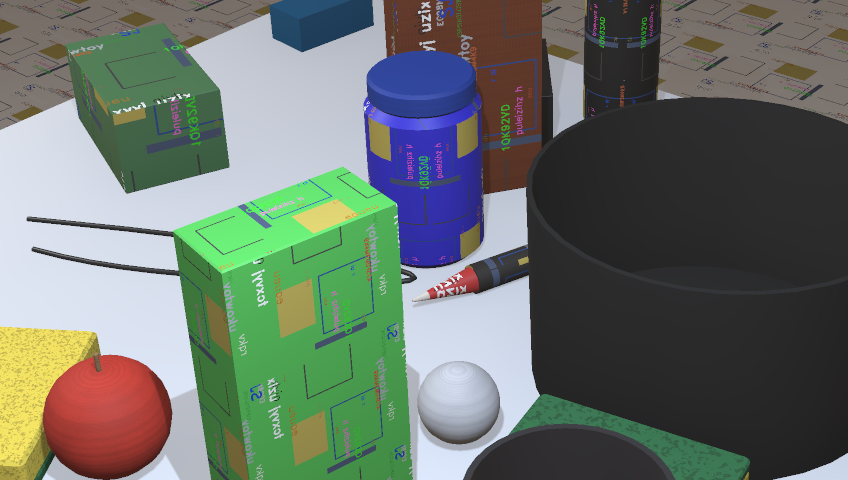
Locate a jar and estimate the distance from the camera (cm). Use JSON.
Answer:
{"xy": [427, 153], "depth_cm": 84.6}

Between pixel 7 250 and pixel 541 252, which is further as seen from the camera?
pixel 7 250

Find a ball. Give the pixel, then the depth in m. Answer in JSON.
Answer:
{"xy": [458, 402], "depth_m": 0.727}

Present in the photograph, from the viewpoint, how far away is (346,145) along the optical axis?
3.399ft

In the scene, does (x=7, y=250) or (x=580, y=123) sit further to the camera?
(x=7, y=250)

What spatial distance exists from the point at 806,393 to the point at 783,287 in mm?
171

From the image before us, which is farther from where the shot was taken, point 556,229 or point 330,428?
point 556,229

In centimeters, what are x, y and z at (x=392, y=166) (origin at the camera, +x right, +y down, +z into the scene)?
(-1.9, -4.3, 85.7)

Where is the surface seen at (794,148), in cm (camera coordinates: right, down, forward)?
(20.9, -5.2, 81.8)

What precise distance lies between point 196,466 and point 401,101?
0.239 metres

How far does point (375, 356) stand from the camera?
638mm

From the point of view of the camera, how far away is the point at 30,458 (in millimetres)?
725

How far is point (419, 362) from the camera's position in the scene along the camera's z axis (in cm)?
81.4

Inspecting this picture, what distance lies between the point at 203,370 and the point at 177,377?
0.636 ft

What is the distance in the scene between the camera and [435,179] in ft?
2.809

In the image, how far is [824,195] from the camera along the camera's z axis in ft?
2.682

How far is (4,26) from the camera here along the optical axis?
10.158 ft

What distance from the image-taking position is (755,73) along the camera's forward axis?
9.057ft

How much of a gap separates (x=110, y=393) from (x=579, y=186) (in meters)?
0.286
